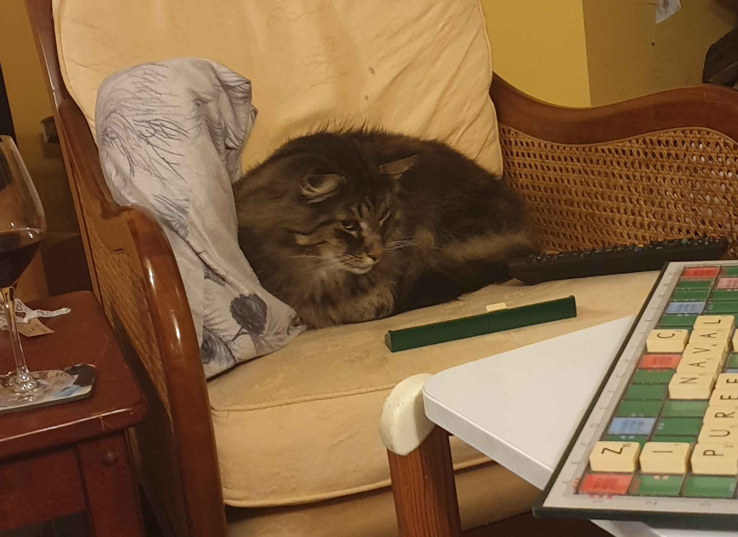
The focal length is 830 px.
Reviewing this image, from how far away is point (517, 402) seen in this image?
1.59ft

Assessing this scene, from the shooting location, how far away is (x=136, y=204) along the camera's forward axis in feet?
3.30

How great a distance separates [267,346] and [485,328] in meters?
0.29

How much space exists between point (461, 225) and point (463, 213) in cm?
2

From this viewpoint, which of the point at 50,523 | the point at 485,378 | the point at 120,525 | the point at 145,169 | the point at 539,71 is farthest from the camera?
the point at 539,71

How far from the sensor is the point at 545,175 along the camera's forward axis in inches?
57.7

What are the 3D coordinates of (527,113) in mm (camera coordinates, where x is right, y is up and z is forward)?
(285, 278, 1490)

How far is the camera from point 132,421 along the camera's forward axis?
811 mm

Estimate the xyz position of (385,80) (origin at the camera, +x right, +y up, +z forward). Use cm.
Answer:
(3, 33, 147)

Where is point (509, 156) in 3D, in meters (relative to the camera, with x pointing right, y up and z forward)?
(0.26, 0.21, 1.54)

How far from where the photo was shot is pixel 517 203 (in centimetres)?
137

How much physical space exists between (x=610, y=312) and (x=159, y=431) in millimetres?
601

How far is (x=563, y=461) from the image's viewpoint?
1.34 ft

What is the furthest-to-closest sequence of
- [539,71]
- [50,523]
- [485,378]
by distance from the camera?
[539,71]
[50,523]
[485,378]

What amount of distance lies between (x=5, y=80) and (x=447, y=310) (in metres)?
1.44

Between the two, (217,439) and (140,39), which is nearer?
(217,439)

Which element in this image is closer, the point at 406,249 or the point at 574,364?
the point at 574,364

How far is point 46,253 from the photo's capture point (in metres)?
2.03

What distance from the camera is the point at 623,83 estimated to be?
189cm

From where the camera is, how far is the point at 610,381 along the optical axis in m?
0.48

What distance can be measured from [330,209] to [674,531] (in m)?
0.91

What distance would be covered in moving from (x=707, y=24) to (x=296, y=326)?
142 cm
